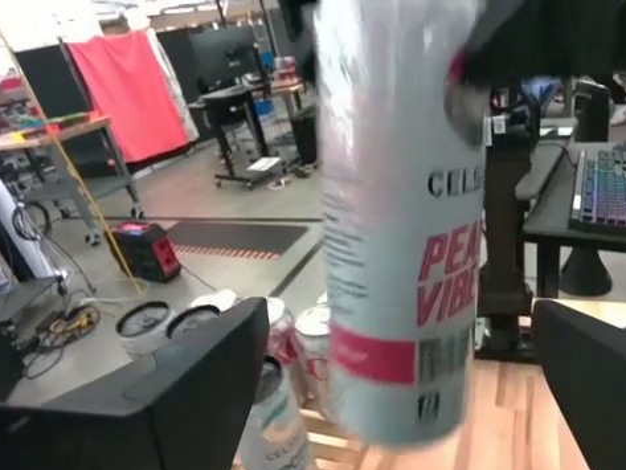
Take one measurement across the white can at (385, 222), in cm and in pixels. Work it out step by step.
Real size: about 5.1 cm
Edge pixels: (324, 224), (479, 219)
Apparent size = sqrt((479 - 324)^2 + (224 - 219)^2) = 155 px
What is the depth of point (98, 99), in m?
4.673
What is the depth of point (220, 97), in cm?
385.4
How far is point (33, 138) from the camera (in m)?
3.224
